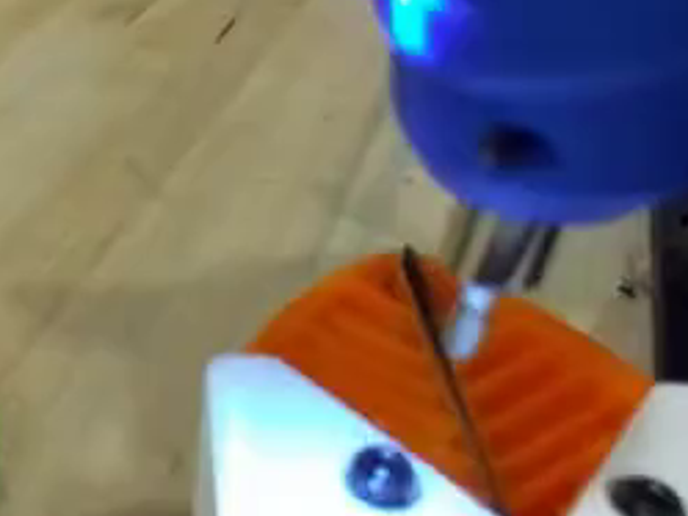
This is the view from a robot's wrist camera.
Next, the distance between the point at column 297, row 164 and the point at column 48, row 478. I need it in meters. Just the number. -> 0.255
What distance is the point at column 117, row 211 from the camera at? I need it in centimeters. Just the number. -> 47.4
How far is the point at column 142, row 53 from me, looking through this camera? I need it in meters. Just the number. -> 0.612
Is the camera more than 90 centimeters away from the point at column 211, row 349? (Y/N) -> N
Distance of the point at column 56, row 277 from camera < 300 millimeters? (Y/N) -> N
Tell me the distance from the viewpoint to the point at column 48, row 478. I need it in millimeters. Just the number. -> 338
